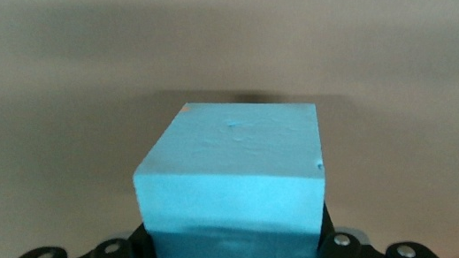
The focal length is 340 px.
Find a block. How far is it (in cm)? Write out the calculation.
Position in the image: (229, 185)
Edge pixels: (137, 197), (323, 197)
Apparent span = 323 - 137 = 186 px
Physical span ≈ 6.0 cm
Depth = focal length * physical span / apparent span = 340 * 6.0 / 186 = 11.0 cm
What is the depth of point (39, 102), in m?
0.202
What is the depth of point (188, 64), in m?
0.192
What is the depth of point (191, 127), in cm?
13.8
